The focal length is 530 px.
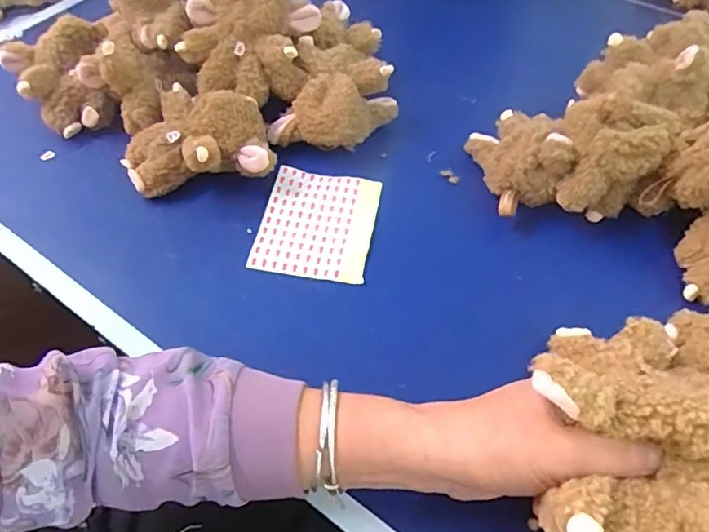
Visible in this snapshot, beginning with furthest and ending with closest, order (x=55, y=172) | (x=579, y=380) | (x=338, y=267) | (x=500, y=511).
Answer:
1. (x=55, y=172)
2. (x=338, y=267)
3. (x=500, y=511)
4. (x=579, y=380)

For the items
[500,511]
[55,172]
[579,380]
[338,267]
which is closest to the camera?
[579,380]

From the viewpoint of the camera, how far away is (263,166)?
47.6cm

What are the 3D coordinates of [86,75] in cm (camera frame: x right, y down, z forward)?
(-26.5, -18.8, 50.3)

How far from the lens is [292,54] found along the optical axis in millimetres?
504

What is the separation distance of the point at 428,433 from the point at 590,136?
0.985 feet

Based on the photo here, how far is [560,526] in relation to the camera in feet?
0.829

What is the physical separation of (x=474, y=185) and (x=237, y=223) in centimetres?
22.9

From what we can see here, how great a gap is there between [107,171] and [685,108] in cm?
53.4

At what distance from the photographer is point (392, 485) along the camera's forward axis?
0.998 ft

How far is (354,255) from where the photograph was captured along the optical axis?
45.5 cm

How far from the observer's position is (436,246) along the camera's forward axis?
18.40 inches

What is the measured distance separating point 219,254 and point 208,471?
0.204 metres

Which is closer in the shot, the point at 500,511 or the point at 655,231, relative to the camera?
the point at 500,511

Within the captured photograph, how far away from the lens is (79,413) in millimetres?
293

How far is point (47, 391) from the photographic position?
28.6cm

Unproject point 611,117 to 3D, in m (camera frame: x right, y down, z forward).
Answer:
(0.214, -0.125, 0.454)

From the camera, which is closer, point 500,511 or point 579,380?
point 579,380

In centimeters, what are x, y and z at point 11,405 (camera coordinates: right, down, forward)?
(-17.8, 7.2, 26.4)

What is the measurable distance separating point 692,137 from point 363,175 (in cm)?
27.4

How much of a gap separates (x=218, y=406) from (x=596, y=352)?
0.840 ft

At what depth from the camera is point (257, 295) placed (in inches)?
16.97

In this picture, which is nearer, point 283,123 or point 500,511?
point 500,511
